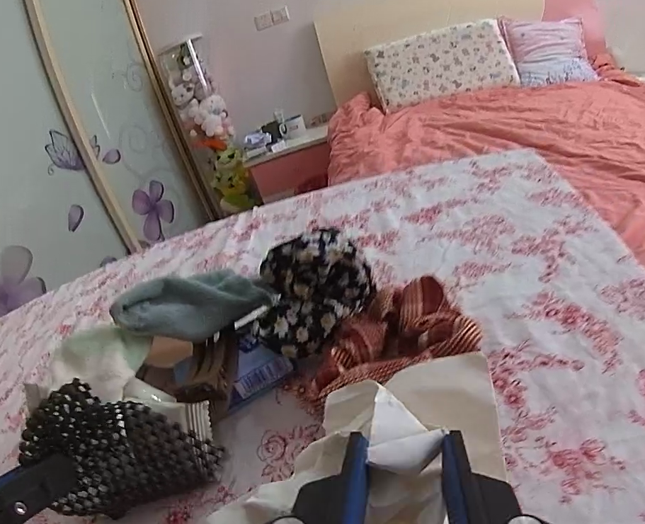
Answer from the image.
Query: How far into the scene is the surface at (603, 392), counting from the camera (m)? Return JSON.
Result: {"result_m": 0.168}
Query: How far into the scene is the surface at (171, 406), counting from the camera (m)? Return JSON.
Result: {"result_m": 0.199}
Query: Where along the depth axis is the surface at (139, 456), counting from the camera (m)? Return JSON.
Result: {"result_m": 0.185}
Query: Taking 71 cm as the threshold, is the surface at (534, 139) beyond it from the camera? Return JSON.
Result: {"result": true}
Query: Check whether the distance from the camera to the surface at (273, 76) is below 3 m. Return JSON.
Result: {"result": true}
